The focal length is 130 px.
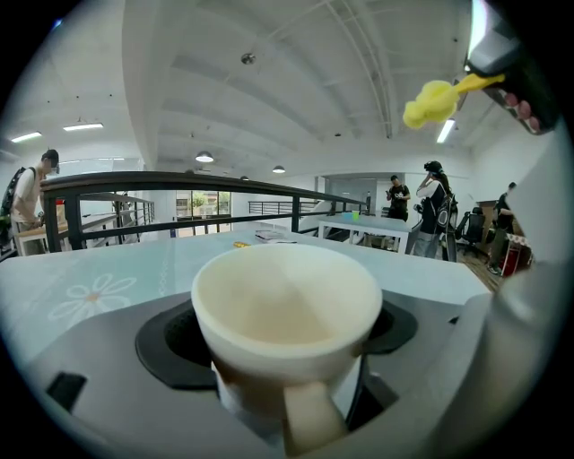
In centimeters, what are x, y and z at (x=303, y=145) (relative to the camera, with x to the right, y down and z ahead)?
(81.6, -335.6, 522.4)

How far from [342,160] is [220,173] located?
17.462 feet

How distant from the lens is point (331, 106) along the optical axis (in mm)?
2784

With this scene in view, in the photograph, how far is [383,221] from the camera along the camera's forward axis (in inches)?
47.47

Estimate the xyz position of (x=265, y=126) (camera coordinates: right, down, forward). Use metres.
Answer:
(-0.637, -3.221, 3.848)

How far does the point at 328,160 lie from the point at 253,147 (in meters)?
3.106

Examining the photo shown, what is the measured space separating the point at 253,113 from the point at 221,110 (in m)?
0.882

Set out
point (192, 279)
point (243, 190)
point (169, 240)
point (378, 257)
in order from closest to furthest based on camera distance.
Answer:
point (192, 279), point (378, 257), point (169, 240), point (243, 190)

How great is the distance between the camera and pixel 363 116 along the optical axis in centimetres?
292.7

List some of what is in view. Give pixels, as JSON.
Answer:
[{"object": "cream ceramic cup", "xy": [288, 304]}]

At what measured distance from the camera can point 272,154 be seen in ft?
19.521

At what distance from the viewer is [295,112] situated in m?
3.176

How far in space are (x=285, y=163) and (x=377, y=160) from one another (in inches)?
148.30

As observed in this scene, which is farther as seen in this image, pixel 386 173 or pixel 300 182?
pixel 300 182

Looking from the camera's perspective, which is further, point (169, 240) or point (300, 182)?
point (300, 182)

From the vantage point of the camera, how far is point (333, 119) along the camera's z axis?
336.3cm

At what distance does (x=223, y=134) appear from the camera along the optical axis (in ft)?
13.010

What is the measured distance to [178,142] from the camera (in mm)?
3608
